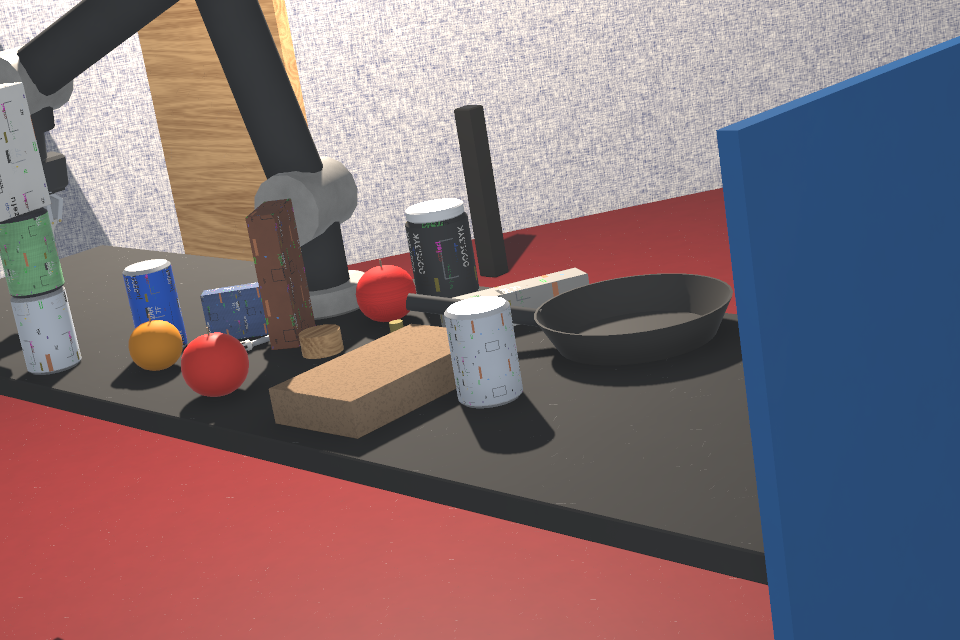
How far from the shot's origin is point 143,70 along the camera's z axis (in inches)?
196.77

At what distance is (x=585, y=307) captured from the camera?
6.631 feet

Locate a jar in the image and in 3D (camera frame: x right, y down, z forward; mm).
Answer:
[441,248], at (-52, -97, 2180)

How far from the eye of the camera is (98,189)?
5.056m

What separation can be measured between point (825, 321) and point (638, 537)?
0.873ft

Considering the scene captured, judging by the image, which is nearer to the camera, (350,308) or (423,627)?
(350,308)

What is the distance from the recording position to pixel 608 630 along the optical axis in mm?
2623

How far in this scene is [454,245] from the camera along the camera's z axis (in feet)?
7.166

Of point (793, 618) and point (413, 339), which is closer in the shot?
point (793, 618)

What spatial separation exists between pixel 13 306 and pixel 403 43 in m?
3.135

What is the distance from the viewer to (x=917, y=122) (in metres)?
1.391

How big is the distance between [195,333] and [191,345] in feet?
1.062

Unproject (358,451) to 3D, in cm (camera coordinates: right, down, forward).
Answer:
(-13.0, 14.1, 171.6)

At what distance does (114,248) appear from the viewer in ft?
9.579

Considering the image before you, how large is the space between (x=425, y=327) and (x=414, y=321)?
0.631ft

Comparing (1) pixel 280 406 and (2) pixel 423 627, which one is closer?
(1) pixel 280 406

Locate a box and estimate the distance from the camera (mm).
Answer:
[368, 384], 1789 mm

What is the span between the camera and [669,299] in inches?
79.38

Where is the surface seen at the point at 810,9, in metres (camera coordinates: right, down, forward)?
(1.120, -1.053, 5.441)
